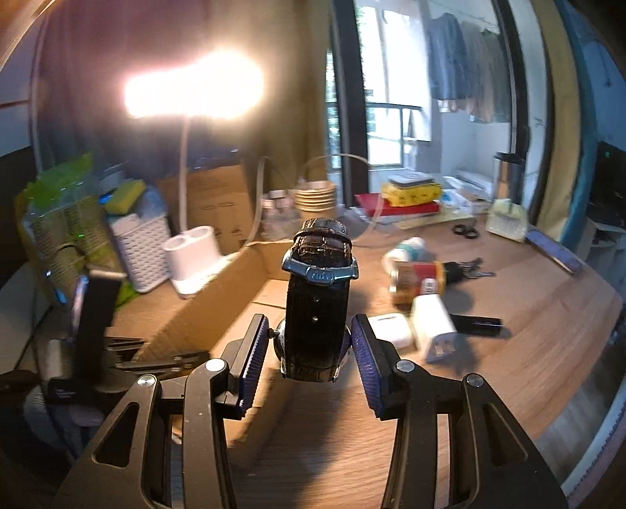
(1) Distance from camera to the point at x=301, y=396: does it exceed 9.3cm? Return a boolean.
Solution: true
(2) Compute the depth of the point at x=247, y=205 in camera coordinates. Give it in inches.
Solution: It's 16.1in away.
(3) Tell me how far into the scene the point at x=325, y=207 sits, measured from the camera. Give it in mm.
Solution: Depth: 388mm.
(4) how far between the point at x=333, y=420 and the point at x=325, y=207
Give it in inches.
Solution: About 12.1in.
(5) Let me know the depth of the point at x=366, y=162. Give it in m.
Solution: 0.580m.
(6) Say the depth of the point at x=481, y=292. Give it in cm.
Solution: The point at x=481, y=292 sits about 28.0cm away.
